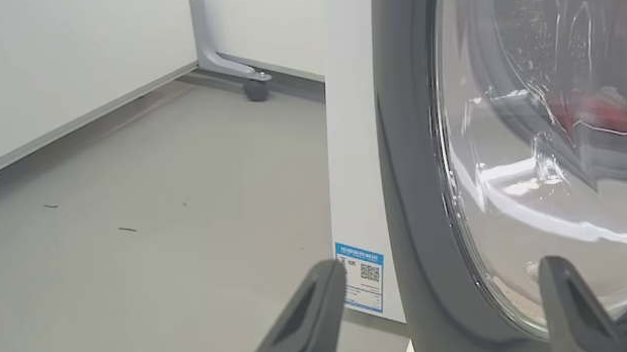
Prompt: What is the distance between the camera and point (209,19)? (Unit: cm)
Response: 120.6 cm.

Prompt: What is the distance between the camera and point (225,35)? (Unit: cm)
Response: 120.2 cm.

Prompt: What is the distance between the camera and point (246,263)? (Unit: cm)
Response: 64.7 cm.

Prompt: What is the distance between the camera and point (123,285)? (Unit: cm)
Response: 60.5 cm.

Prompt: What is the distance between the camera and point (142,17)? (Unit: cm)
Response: 108.0 cm.

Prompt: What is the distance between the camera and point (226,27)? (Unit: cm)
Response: 119.0 cm.

